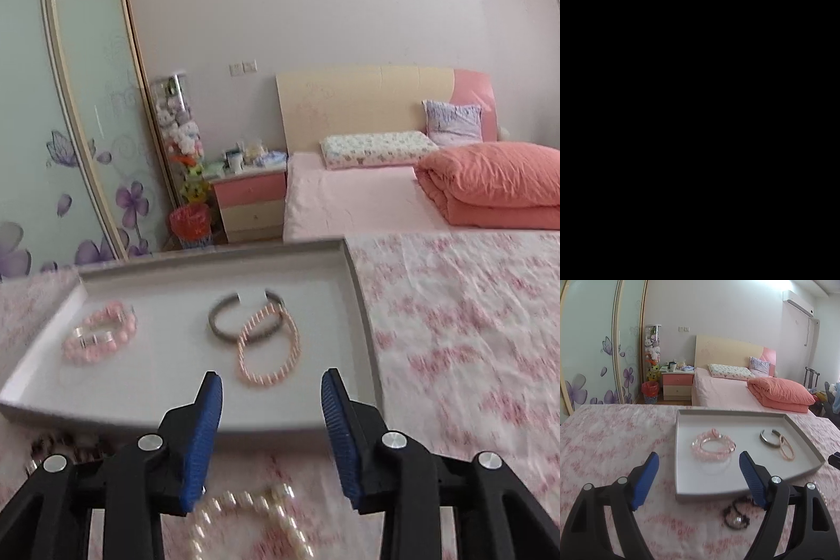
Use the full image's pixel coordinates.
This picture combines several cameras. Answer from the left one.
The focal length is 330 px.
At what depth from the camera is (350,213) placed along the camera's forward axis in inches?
47.17

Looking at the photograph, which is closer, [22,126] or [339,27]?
[22,126]

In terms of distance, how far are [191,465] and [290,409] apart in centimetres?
14.1

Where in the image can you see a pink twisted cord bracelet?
(270,348)

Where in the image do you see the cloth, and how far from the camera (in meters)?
(512, 356), 0.201 meters

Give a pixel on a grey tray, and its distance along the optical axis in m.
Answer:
(215, 255), 0.343 m

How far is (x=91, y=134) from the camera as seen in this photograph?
1.353 meters

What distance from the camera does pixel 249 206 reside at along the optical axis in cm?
197.3

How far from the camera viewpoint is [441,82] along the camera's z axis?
5.493 feet

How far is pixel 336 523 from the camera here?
0.442 ft

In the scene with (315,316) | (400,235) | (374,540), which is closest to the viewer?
(374,540)

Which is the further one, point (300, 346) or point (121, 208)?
point (121, 208)

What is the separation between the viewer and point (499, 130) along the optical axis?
5.792 feet

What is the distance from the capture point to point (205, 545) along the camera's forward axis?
13.0 centimetres

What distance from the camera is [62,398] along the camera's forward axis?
9.07 inches

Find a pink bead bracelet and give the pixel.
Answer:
[101,335]

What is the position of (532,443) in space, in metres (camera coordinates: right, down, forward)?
(0.159, 0.099, 0.139)

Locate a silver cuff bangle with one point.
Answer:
(220,319)

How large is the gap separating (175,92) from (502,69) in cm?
228.9

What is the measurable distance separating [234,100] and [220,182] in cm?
60.7

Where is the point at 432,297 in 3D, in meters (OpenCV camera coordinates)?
(0.138, 0.015, 0.275)

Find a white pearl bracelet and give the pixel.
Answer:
[252, 547]

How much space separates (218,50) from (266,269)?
2094 millimetres
